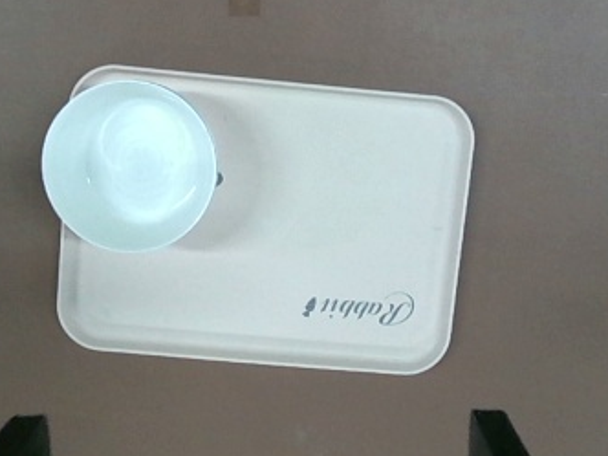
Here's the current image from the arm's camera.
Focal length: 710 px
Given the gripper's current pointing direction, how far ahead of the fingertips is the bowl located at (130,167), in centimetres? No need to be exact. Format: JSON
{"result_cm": 36}
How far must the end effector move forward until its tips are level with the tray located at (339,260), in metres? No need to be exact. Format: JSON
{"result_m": 0.39}
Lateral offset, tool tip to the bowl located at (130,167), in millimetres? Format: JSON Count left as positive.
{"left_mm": 121}
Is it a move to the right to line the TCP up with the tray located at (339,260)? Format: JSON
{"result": true}
